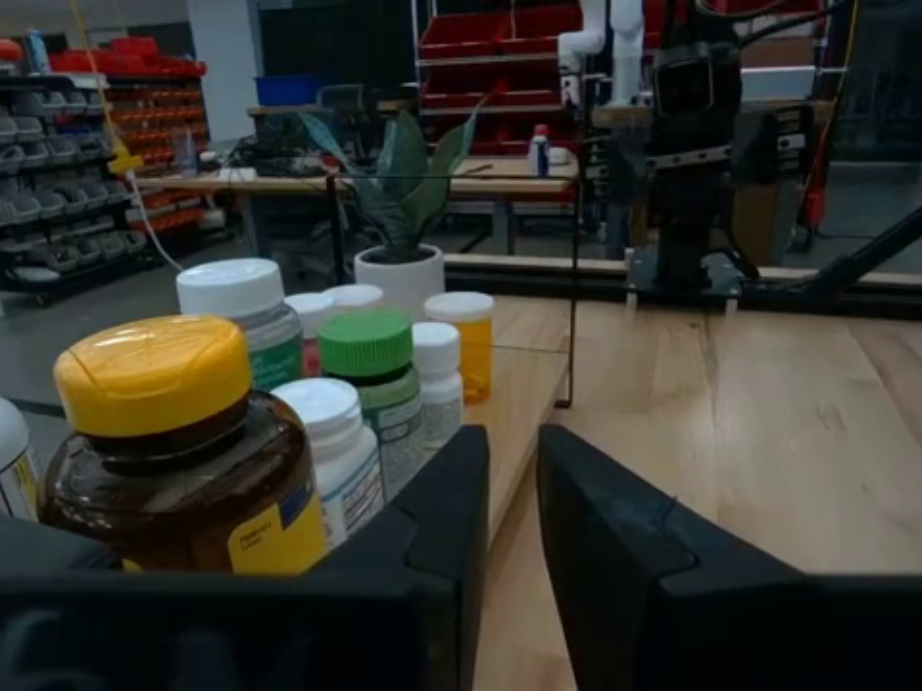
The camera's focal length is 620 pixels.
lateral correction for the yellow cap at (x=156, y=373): Left 3.3 inches.
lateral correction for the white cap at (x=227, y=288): Left 4.9 inches.
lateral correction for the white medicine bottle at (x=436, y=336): Left 1.0 inches.
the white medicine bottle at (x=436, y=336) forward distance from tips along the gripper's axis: 8.1 inches.
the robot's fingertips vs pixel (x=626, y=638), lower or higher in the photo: Higher.
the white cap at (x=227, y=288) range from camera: 11.8 inches.
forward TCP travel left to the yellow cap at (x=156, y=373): 1.7 inches.
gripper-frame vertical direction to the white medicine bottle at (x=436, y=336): Down.
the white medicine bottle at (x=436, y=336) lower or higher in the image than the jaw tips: Higher.
